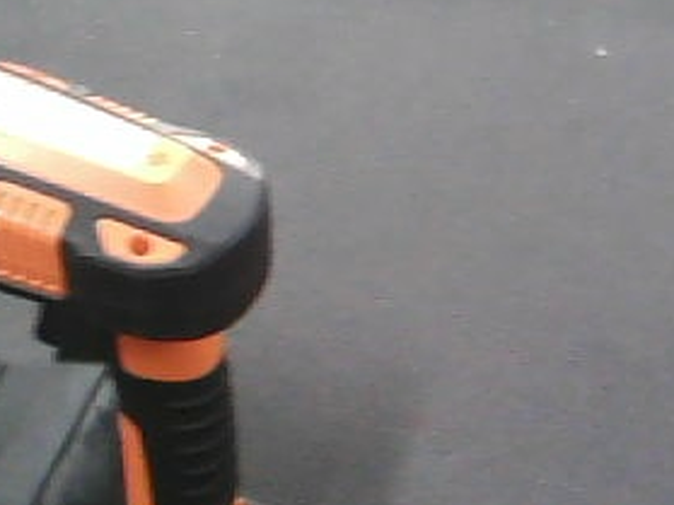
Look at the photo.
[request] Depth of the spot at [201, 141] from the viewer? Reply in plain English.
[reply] Its depth is about 0.352 meters.
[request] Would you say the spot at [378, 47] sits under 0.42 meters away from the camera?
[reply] No
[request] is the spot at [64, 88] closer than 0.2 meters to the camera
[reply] No
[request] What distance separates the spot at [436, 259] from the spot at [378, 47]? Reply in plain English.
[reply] Approximately 0.238 meters.
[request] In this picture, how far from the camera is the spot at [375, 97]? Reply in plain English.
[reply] I'd say 0.716 meters.
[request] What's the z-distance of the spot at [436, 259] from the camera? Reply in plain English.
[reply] That's 0.580 meters.
